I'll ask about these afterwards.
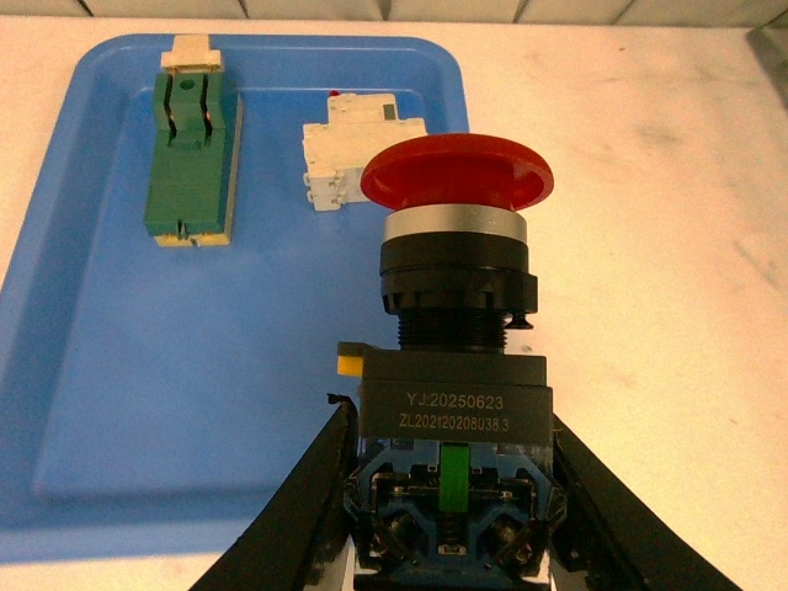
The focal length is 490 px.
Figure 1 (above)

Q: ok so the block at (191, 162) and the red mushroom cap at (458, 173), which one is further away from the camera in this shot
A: The block.
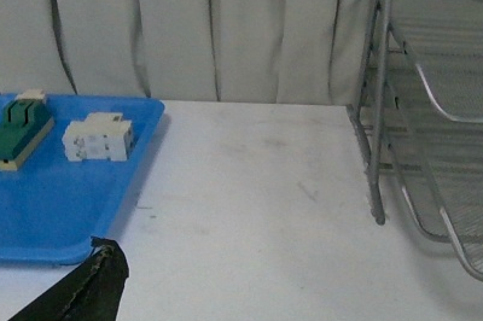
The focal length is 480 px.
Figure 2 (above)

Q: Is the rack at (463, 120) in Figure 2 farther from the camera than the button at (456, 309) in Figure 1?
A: Yes.
